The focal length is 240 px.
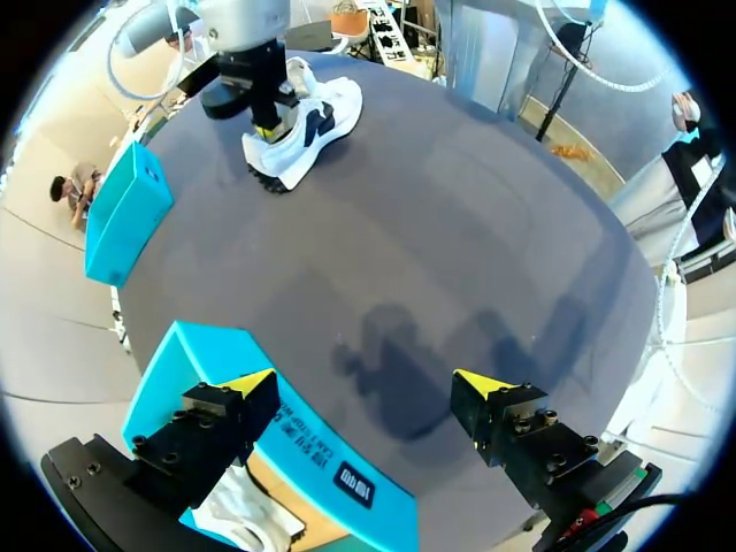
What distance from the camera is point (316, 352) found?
31.7 cm

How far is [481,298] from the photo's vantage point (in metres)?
0.304

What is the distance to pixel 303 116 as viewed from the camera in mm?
309

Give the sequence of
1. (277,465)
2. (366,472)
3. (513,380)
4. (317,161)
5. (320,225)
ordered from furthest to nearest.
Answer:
(317,161) → (320,225) → (513,380) → (366,472) → (277,465)

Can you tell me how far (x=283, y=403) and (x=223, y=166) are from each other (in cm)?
49.8

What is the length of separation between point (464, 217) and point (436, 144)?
15.6cm

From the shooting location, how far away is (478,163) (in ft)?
1.156

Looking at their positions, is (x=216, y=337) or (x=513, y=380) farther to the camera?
(x=513, y=380)

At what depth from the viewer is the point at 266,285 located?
35.0cm

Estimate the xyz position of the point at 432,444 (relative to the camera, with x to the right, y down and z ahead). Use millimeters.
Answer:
(90, 220, 266)

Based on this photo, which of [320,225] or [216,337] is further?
[320,225]

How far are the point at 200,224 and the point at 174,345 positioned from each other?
0.296 m

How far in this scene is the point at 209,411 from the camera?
6.1 centimetres

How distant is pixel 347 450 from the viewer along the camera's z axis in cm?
26.5

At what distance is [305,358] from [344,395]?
0.073 m

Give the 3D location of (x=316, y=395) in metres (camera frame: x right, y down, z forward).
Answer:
(-0.067, 0.155, 0.302)

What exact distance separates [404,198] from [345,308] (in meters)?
0.187

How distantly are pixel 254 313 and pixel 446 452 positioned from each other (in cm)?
34.6

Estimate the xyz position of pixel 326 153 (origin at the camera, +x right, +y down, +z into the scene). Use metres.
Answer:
(-0.073, -0.234, 0.396)

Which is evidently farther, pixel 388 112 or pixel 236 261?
pixel 388 112

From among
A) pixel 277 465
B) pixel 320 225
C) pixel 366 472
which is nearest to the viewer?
pixel 277 465

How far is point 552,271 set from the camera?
0.296 m

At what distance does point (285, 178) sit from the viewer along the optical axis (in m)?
0.362
